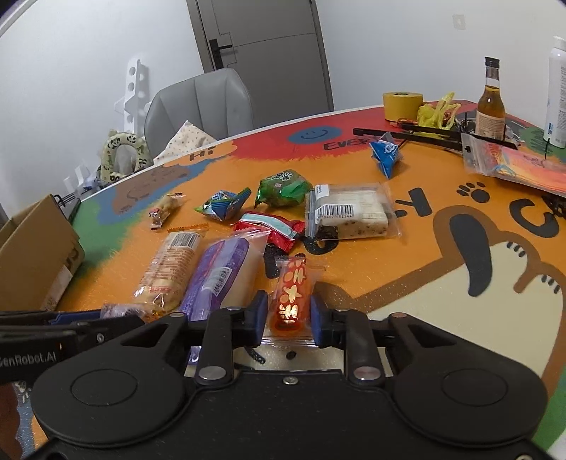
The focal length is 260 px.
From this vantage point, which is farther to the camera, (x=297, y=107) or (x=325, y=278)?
(x=297, y=107)

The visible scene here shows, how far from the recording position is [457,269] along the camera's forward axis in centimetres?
16.9

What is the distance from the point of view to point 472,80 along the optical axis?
1.878ft

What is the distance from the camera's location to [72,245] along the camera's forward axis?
0.244 metres

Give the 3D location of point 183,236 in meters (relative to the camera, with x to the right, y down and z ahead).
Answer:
(-0.097, 0.003, 0.225)

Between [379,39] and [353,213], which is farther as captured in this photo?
[379,39]

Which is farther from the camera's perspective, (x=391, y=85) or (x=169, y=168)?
(x=391, y=85)

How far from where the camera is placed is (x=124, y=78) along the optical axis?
137.8cm

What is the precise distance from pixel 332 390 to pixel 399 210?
0.213 m

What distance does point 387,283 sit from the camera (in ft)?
0.575

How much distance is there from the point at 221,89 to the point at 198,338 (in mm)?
1066

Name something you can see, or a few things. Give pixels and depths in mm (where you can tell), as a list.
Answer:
- brown bottle [492, 106]: 281 mm
- clear-wrapped cake [350, 212]
- yellow tape roll [403, 106]: 409 mm
- orange-red snack pack [292, 283]: 138 mm

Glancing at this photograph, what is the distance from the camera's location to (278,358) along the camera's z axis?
0.147 metres

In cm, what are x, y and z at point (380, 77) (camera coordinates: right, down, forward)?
(44.8, -77.8, 109.7)

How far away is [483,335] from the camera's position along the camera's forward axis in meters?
0.124

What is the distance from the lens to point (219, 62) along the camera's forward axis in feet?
5.007

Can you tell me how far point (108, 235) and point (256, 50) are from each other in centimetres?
178.4

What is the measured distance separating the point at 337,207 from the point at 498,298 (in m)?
0.145
